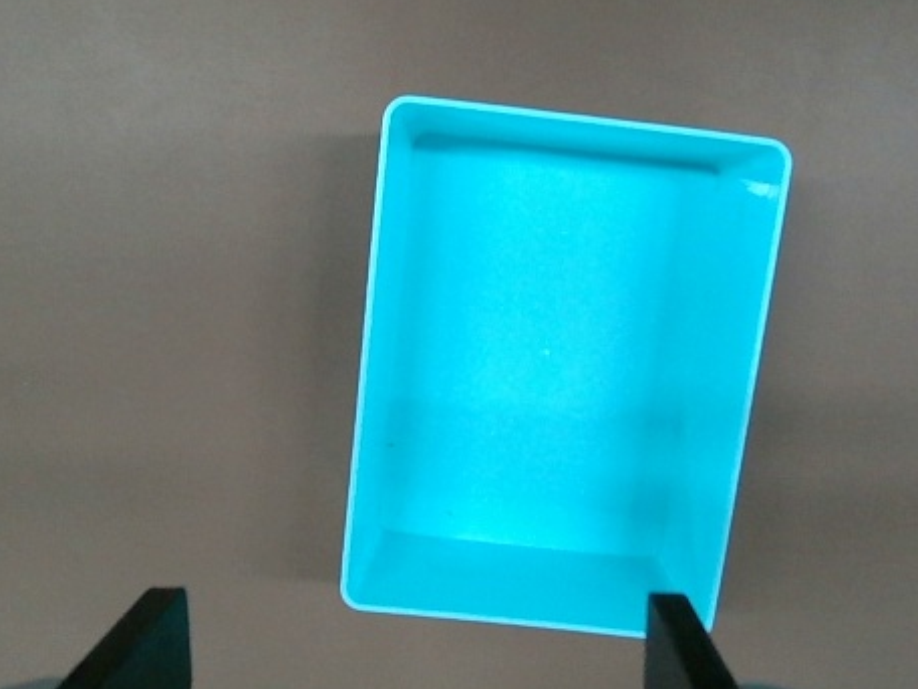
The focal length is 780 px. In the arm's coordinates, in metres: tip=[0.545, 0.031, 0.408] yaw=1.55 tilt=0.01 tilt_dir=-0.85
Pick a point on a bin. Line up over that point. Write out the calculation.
Bin: pixel (562, 363)
Where the gripper would land: (460, 339)
Error right in the picture ≈ 0.073 m
Error up in the picture ≈ -0.018 m
Picture right, in the arm's axes = (cos(yaw), sin(yaw)) = (cos(1.55), sin(1.55)) = (0.021, 1.000)
Picture up, in the arm's axes = (-sin(yaw), cos(yaw)) = (-1.000, 0.021)
Move = error right · picture right + error up · picture up = 0.073 · (0.021, 1.000) + (-0.018) · (-1.000, 0.021) = (0.020, 0.073) m
Goal = tip + move = (0.545, 0.031) + (0.020, 0.073) = (0.565, 0.104) m
Distance to move = √(0.020² + 0.073²) = 0.076 m
Lined up before the move (within 0.02 m)? 0.076 ≥ 0.02, so no
